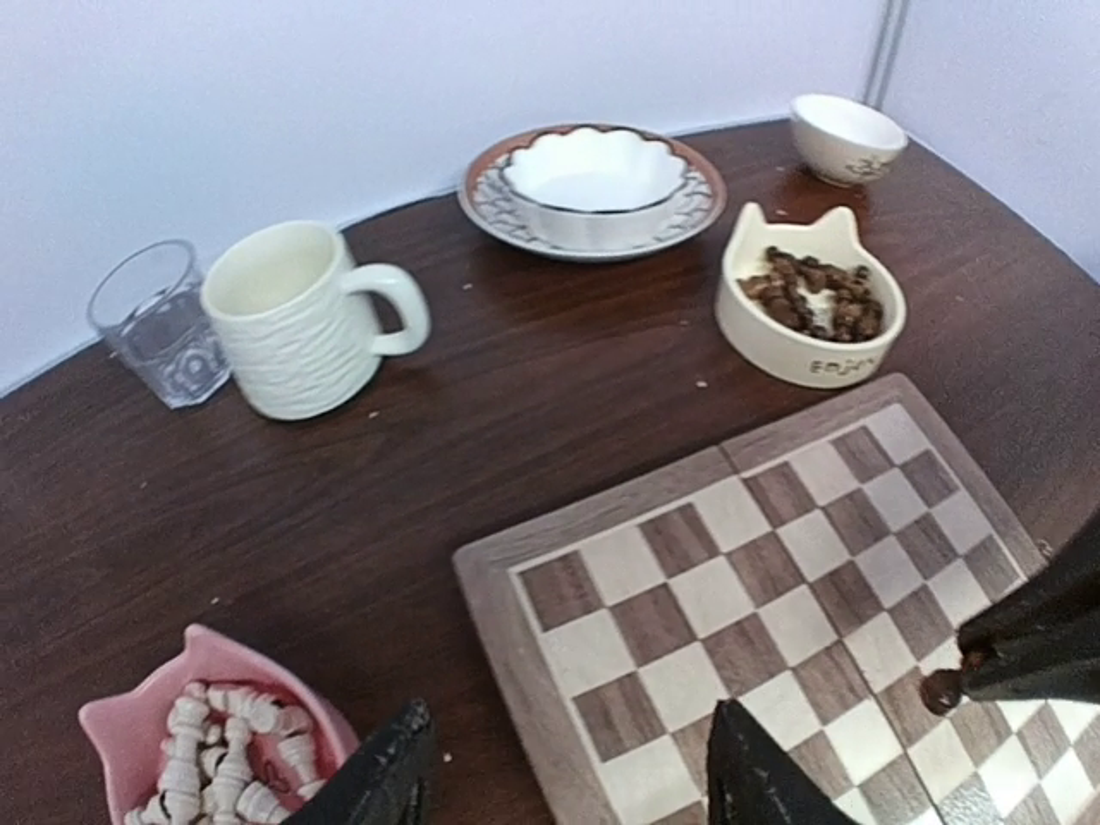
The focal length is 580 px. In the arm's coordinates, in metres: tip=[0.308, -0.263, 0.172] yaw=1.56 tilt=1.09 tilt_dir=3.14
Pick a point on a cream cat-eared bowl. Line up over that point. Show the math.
Cream cat-eared bowl: at (782, 353)
Going straight down, the gripper lands at: (571, 777)
Gap right in the picture ≈ 0.127 m
Gap up in the picture ≈ 0.227 m
Picture right, in the arm's axes = (cos(yaw), sin(yaw)) = (cos(1.56), sin(1.56)) = (0.011, 1.000)
Picture up, in the arm's axes = (-sin(yaw), cos(yaw)) = (-1.000, 0.011)
Move = gap right × picture right + gap up × picture up = 0.127 × (0.011, 1.000) + 0.227 × (-1.000, 0.011) = (-0.226, 0.129) m
Target = tip + move = (0.308, -0.263) + (-0.226, 0.129) = (0.082, -0.134) m
Distance to move = √((-0.226)² + 0.129²) = 0.260 m
Lined up before the move (within 0.02 m)? 0.260 ≥ 0.02, so no
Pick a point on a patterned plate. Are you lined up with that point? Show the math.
Patterned plate: at (501, 205)
Going straight down, the gripper lands at: (571, 777)
Gap right in the picture ≈ -0.055 m
Gap up in the picture ≈ 0.365 m
Picture right, in the arm's axes = (cos(yaw), sin(yaw)) = (cos(1.56), sin(1.56)) = (0.011, 1.000)
Picture up, in the arm's axes = (-sin(yaw), cos(yaw)) = (-1.000, 0.011)
Move = gap right × picture right + gap up × picture up = -0.055 × (0.011, 1.000) + 0.365 × (-1.000, 0.011) = (-0.366, -0.051) m
Target = tip + move = (0.308, -0.263) + (-0.366, -0.051) = (-0.058, -0.314) m
Distance to move = √((-0.366)² + (-0.051)²) = 0.370 m
Lined up (within 0.02 m)? 0.370 ≥ 0.02, so no
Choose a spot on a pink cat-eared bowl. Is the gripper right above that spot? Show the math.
Pink cat-eared bowl: at (129, 708)
Going straight down, the gripper lands at: (571, 777)
Gap right in the picture ≈ -0.199 m
Gap up in the picture ≈ -0.001 m
Picture right, in the arm's axes = (cos(yaw), sin(yaw)) = (cos(1.56), sin(1.56)) = (0.011, 1.000)
Picture up, in the arm's axes = (-sin(yaw), cos(yaw)) = (-1.000, 0.011)
Move = gap right × picture right + gap up × picture up = -0.199 × (0.011, 1.000) + (-0.001) × (-1.000, 0.011) = (-0.001, -0.199) m
Target = tip + move = (0.308, -0.263) + (-0.001, -0.199) = (0.307, -0.462) m
Distance to move = √((-0.001)² + (-0.199)²) = 0.199 m
Lined up (within 0.02 m)? 0.199 ≥ 0.02, so no
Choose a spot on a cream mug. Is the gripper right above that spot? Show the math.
Cream mug: at (301, 317)
Going straight down, the gripper lands at: (571, 777)
Gap right in the picture ≈ -0.145 m
Gap up in the picture ≈ 0.204 m
Picture right, in the arm's axes = (cos(yaw), sin(yaw)) = (cos(1.56), sin(1.56)) = (0.011, 1.000)
Picture up, in the arm's axes = (-sin(yaw), cos(yaw)) = (-1.000, 0.011)
Move = gap right × picture right + gap up × picture up = -0.145 × (0.011, 1.000) + 0.204 × (-1.000, 0.011) = (-0.206, -0.143) m
Target = tip + move = (0.308, -0.263) + (-0.206, -0.143) = (0.102, -0.406) m
Distance to move = √((-0.206)² + (-0.143)²) = 0.251 m
Lined up (within 0.02 m)? 0.251 ≥ 0.02, so no
